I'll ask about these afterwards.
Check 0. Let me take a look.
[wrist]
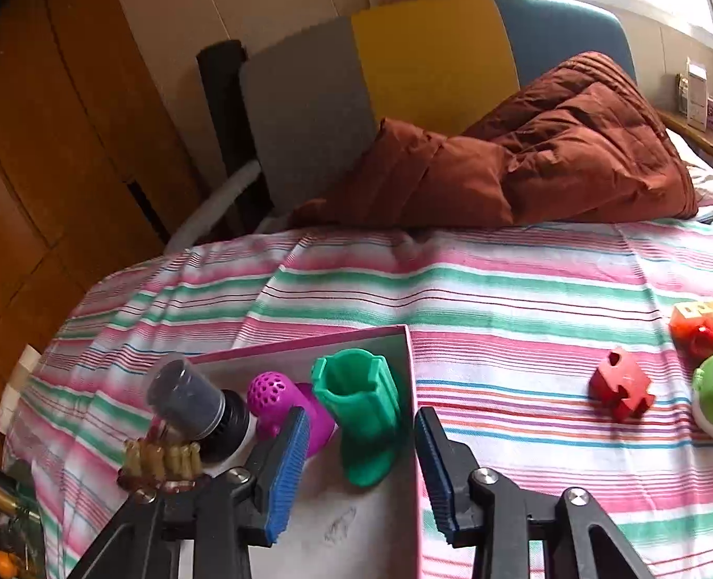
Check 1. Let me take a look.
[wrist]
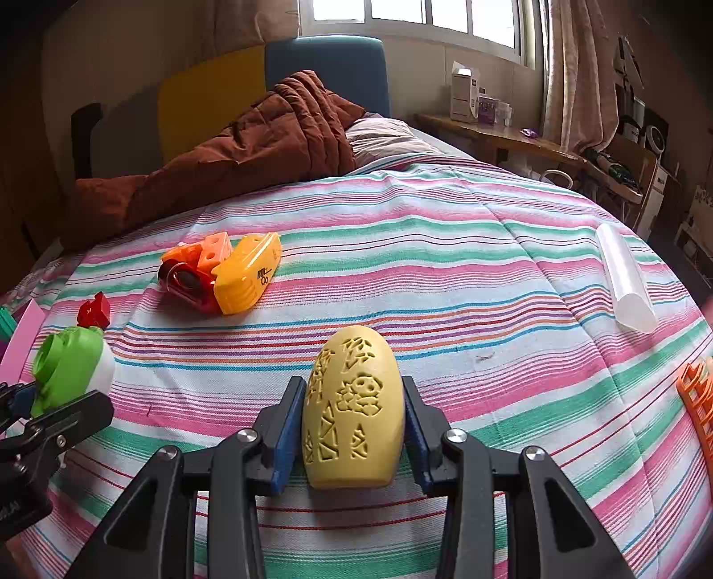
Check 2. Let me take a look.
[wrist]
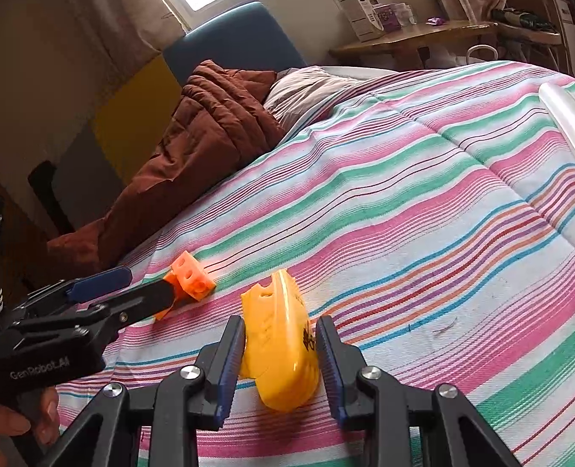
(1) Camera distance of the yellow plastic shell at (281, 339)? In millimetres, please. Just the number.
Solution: 102
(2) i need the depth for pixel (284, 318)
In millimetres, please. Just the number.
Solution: 109
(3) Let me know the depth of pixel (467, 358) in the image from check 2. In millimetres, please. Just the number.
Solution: 77
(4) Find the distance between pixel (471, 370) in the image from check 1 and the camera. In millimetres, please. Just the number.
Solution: 127
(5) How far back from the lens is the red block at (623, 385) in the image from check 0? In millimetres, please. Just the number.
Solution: 130
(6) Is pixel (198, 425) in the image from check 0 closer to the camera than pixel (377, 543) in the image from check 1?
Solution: No.
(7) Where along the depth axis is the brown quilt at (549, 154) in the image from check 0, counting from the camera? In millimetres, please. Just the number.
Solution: 256
